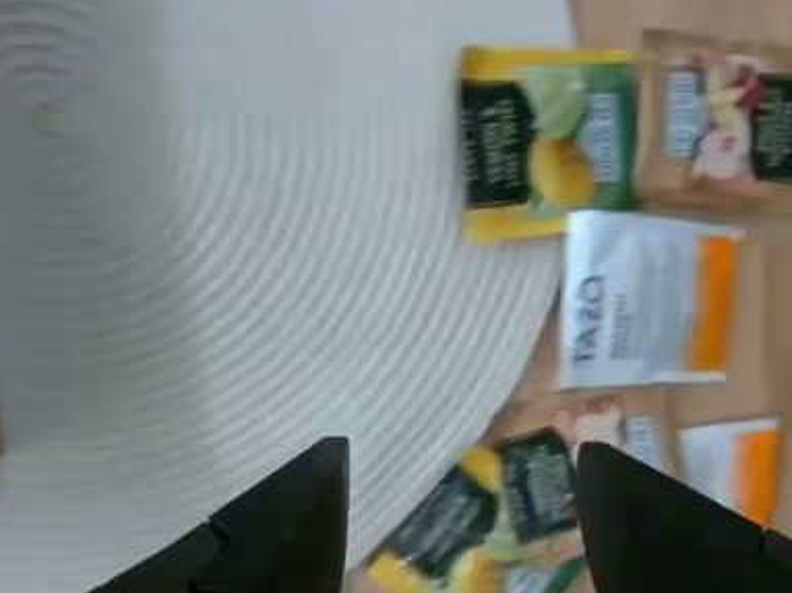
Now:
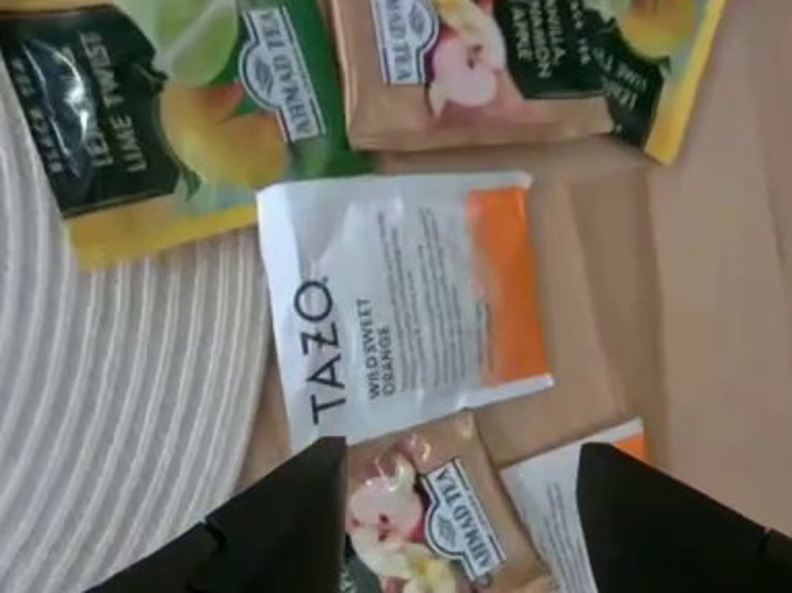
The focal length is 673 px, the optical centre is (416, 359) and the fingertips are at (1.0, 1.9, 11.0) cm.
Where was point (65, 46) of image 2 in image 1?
[493, 105]
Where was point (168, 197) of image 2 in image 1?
[522, 206]
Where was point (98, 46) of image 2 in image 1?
[511, 107]
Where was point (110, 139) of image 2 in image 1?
[503, 165]
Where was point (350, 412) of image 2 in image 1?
[595, 365]
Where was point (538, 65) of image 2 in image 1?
[770, 157]
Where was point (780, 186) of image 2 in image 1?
out of view
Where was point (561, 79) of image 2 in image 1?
[783, 169]
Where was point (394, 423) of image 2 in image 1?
[618, 379]
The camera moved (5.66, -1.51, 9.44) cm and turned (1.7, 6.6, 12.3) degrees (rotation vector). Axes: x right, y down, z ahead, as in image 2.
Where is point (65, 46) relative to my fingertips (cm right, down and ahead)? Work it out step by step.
In image 1: (493, 105)
Lens distortion: small
Corrected for the turn = (493, 105) rotated by (-1.7, -6.6, -12.3) degrees = (362, 126)
Disparity in x = 362 - 65 = 297 px
Pixels from centre = 362 - 416 = -54 px
Depth = (focal length * move right - pixels from centre * move ahead) / disparity = (673 * 5.66 - (-54) * 9.44) / 297 = (3809.18 - (-509.76)) / 297 = 4318.94 / 297 = 14.5 cm
Right of the camera = (x - centre x) * depth / focal length = (65 - 416) * 14.5 / 673 = -7.6 cm
Down from the camera = (y - centre y) * depth / focal length = (46 - 359) * 14.5 / 673 = -6.7 cm
Offset = (right, down, depth) - fingertips = (-7.6, -6.7, 14.5) - (1.0, 1.9, 11.0) = (-8.6, -8.6, 3.5) cm
Is that point where the fingertips would close? no
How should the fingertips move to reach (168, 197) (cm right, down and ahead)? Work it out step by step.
In image 1: (522, 206)
Lens distortion: small
Corrected for the turn = (522, 206) rotated by (-1.7, -6.6, -12.3) degrees = (412, 217)
Disparity in x = 412 - 168 = 244 px
Pixels from centre = 412 - 416 = -4 px
Depth = (focal length * move right - pixels from centre * move ahead) / disparity = (673 * 5.66 - (-4) * 9.44) / 244 = (3809.18 - (-37.76)) / 244 = 3846.94 / 244 = 15.8 cm
Right of the camera = (x - centre x) * depth / focal length = (168 - 416) * 15.8 / 673 = -5.8 cm
Down from the camera = (y - centre y) * depth / focal length = (197 - 359) * 15.8 / 673 = -3.8 cm
Offset = (right, down, depth) - fingertips = (-5.8, -3.8, 15.8) - (1.0, 1.9, 11.0) = (-6.8, -5.7, 4.8) cm
Is that point where the fingertips would close? no
